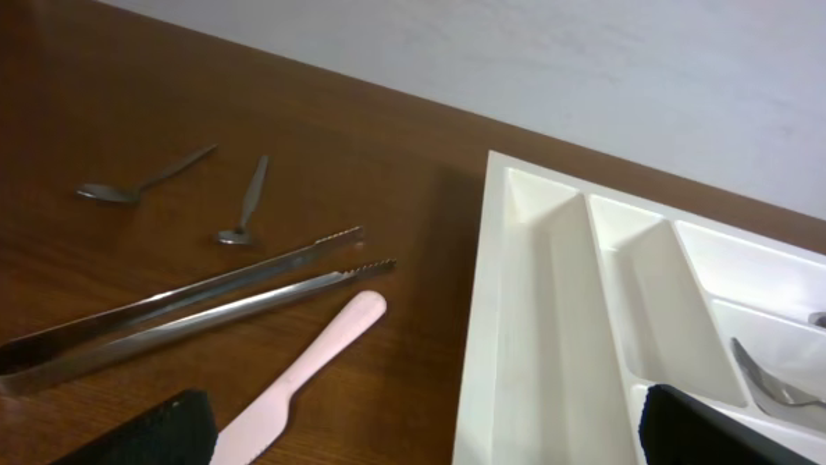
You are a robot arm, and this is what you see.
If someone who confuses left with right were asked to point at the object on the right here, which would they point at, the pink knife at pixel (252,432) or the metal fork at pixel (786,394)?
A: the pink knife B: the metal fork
A
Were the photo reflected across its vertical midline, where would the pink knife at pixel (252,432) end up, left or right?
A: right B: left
A
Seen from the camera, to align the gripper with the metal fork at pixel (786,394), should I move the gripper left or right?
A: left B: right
B
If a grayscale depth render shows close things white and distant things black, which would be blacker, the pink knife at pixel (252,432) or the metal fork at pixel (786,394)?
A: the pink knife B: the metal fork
B
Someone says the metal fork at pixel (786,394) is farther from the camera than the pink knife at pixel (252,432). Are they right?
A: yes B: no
A
